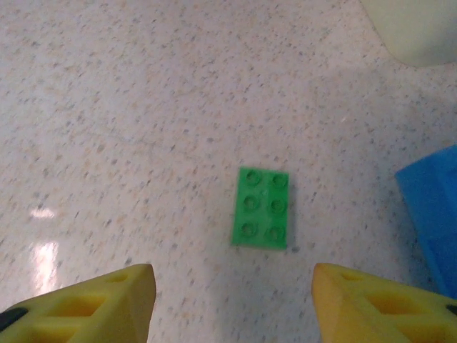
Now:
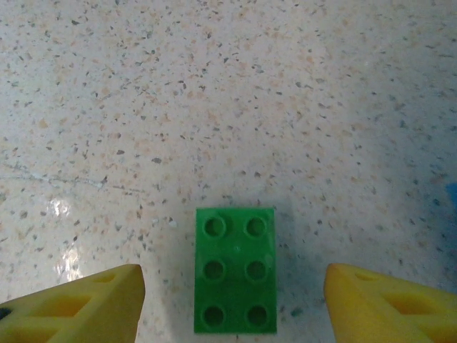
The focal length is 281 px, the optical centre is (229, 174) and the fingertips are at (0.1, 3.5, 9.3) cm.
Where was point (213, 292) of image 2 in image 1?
[249, 214]
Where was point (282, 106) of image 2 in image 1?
[296, 119]
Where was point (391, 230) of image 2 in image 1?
[361, 205]
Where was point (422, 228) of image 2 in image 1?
[381, 206]
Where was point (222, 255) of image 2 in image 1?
[256, 194]
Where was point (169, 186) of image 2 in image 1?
[217, 157]
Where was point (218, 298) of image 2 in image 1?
[251, 218]
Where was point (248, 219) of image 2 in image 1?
[273, 175]
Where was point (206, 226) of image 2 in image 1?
[247, 175]
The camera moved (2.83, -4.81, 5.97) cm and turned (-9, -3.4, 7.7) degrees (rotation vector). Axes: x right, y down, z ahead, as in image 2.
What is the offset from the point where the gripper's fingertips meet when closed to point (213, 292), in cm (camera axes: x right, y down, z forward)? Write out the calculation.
In image 1: (249, 214)
Lens distortion: small
Corrected for the turn = (249, 214) rotated by (9, 3.4, -7.7) degrees = (268, 166)
Disparity in y = 166 - 292 = -126 px
Pixels from centre = 166 - 174 = -8 px
Depth = (focal length * move down - pixels from centre * move ahead) / disparity = (281 * (-4.81) - (-8) * 5.97) / (-126) = (-1351.61 - (-47.76)) / (-126) = -1303.85 / (-126) = 10.3 cm
Right of the camera = (x - centre x) * depth / focal length = (213 - 229) * 10.3 / 281 = -0.6 cm
Down from the camera = (y - centre y) * depth / focal length = (292 - 174) * 10.3 / 281 = 4.3 cm
Offset = (right, down, depth) - fingertips = (-0.6, 4.3, 10.3) - (0.1, 3.5, 9.3) = (-0.7, 0.8, 1.0) cm
If I closed now, would that point be between the fingertips? maybe
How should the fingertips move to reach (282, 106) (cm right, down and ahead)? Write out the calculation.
In image 1: (296, 119)
Lens distortion: small
Corrected for the turn = (296, 119) rotated by (9, 3.4, -7.7) degrees = (306, 60)
Disparity in y = 60 - 106 = -46 px
Pixels from centre = 60 - 174 = -114 px
Depth = (focal length * move down - pixels from centre * move ahead) / disparity = (281 * (-4.81) - (-114) * 5.97) / (-46) = (-1351.61 - (-680.58)) / (-46) = -671.03 / (-46) = 14.6 cm
Right of the camera = (x - centre x) * depth / focal length = (282 - 229) * 14.6 / 281 = 2.8 cm
Down from the camera = (y - centre y) * depth / focal length = (106 - 174) * 14.6 / 281 = -3.5 cm
Offset = (right, down, depth) - fingertips = (2.8, -3.5, 14.6) - (0.1, 3.5, 9.3) = (2.7, -7.0, 5.3) cm
If I closed now, would that point be between the fingertips? no
